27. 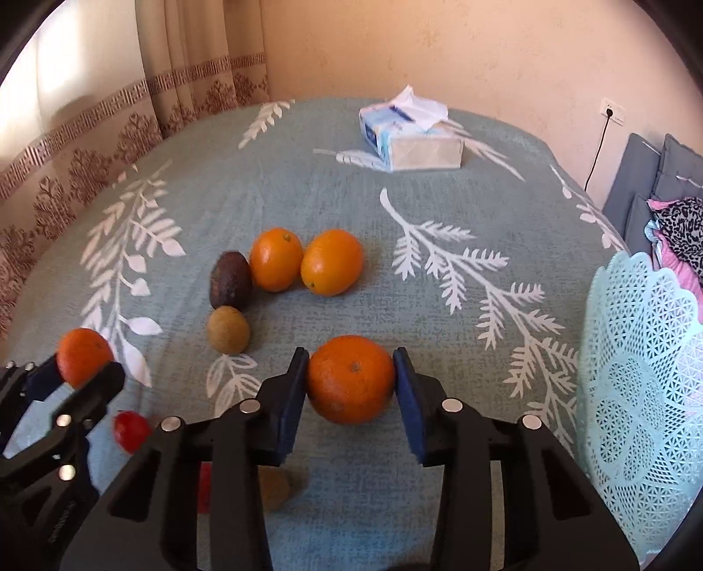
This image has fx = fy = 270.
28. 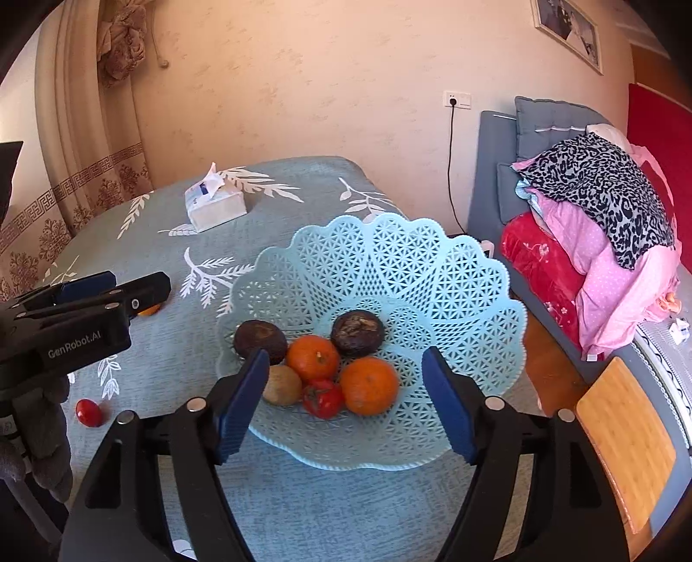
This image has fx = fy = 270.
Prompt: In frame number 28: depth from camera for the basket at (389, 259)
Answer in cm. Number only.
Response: 25.2

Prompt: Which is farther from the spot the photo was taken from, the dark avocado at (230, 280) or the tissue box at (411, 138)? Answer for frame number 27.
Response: tissue box

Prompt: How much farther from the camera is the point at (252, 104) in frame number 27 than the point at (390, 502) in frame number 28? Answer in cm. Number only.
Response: 71.7

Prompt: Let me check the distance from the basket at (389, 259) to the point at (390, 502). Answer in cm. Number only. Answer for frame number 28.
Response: 20.5

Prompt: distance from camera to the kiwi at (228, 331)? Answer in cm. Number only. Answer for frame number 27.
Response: 14.0

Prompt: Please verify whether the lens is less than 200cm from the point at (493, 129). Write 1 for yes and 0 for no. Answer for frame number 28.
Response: 1

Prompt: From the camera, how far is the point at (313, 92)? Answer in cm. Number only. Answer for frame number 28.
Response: 92.5

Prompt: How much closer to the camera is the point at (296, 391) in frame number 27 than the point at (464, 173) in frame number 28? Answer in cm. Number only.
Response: 122.2

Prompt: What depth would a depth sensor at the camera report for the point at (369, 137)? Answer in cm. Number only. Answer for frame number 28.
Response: 110.9

